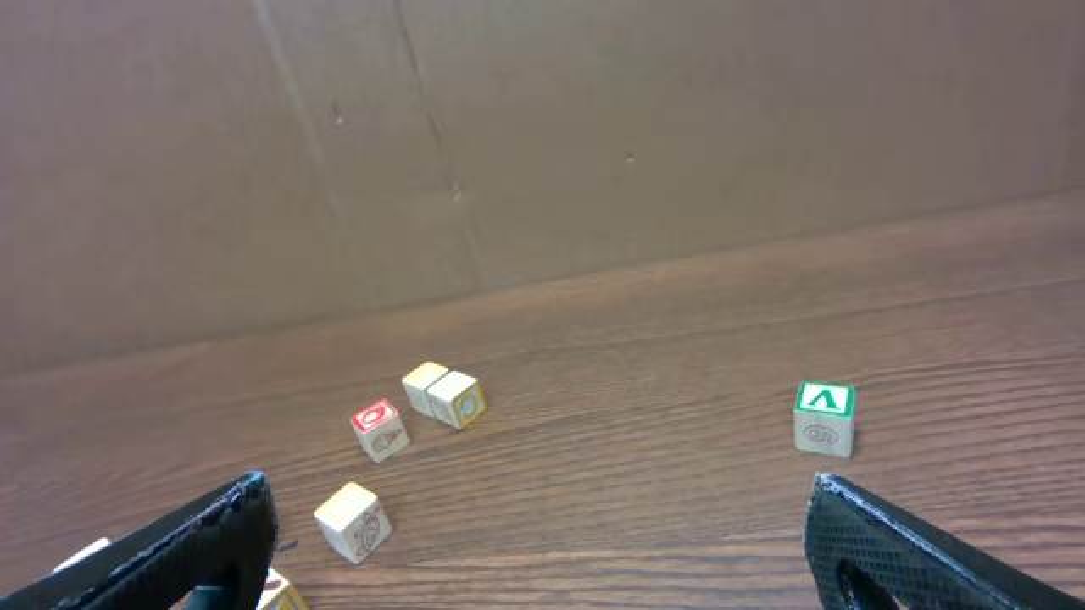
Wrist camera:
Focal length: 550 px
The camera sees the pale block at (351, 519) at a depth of 32.4 centimeters.
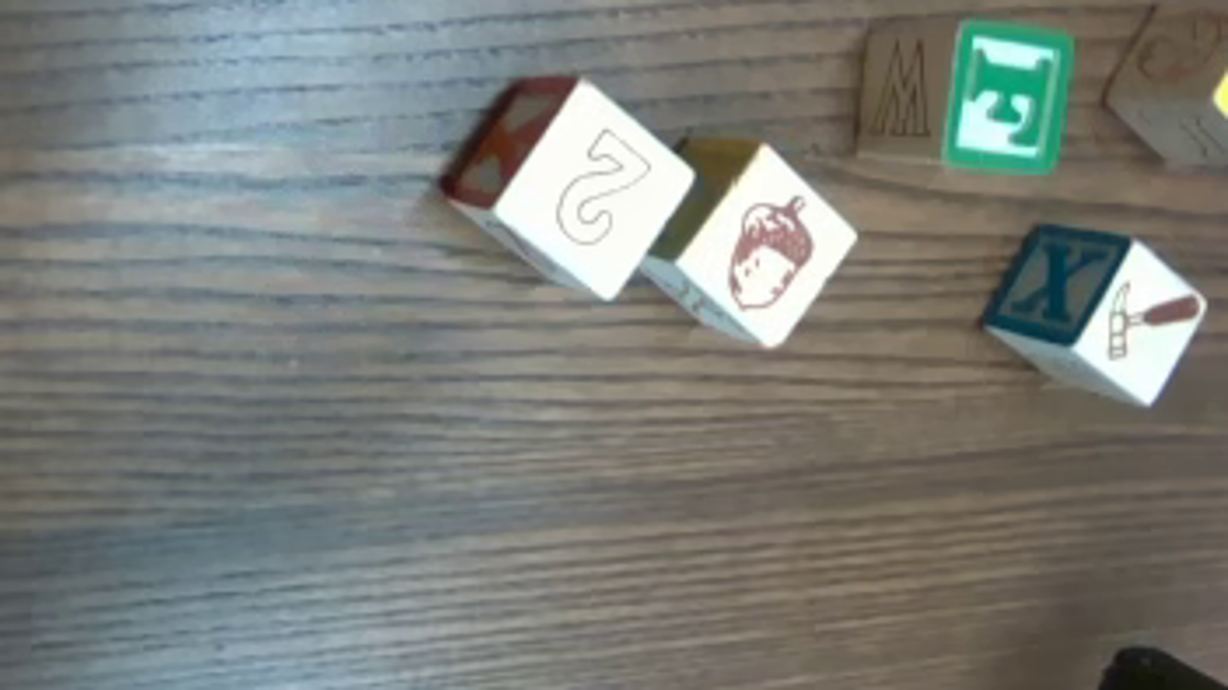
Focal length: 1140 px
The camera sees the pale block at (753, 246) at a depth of 22.1 centimeters.
